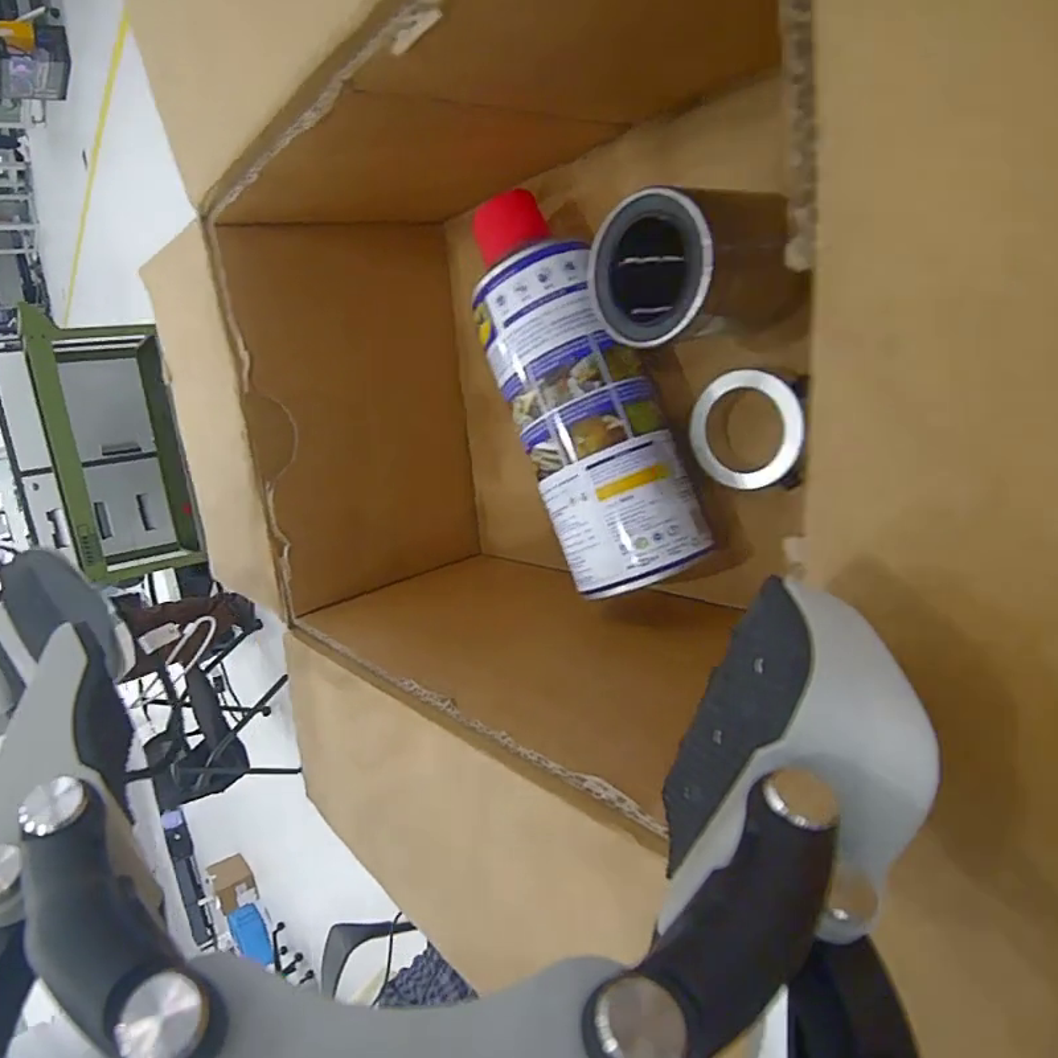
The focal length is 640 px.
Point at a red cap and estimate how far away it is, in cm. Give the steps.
Pixel: (512, 226)
Edges: (476, 240), (539, 209)
Apparent size = √((539 - 476)² + (240 - 209)²) = 70 px
True size ≈ 3.0 cm
Distance from the camera = focal length × true size / apparent size = 640 × 3.0 / 70 = 27.4 cm
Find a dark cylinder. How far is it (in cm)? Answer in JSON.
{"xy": [650, 267], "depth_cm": 21.9}
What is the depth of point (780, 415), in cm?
25.5
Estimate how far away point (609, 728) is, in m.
0.235
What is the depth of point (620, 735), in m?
0.229
